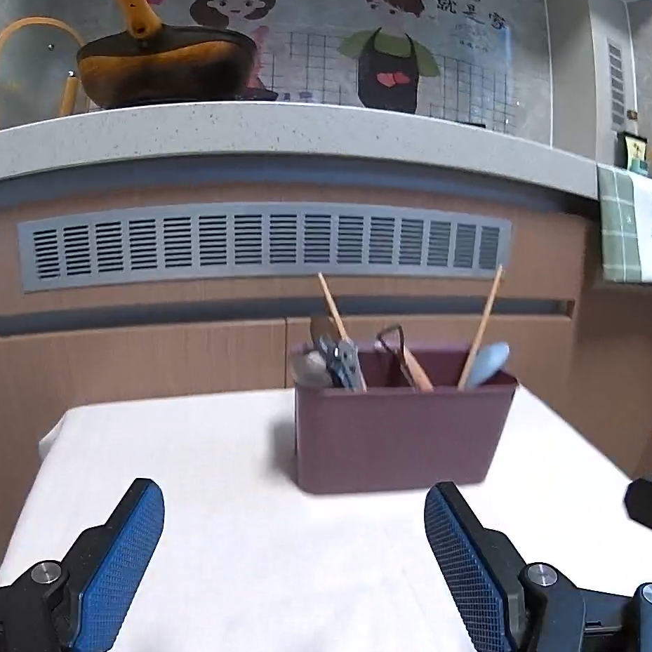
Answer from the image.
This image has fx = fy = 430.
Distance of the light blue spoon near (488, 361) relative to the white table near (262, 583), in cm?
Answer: My estimate is 26.3 cm.
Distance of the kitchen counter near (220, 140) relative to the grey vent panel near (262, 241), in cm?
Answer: My estimate is 11.9 cm.
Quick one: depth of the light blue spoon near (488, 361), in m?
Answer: That's 0.357 m.
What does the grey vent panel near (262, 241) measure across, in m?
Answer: Just about 0.079 m.
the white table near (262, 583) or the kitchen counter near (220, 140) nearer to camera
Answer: The nearer one is the white table.
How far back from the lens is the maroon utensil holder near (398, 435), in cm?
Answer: Its depth is about 33.0 cm.
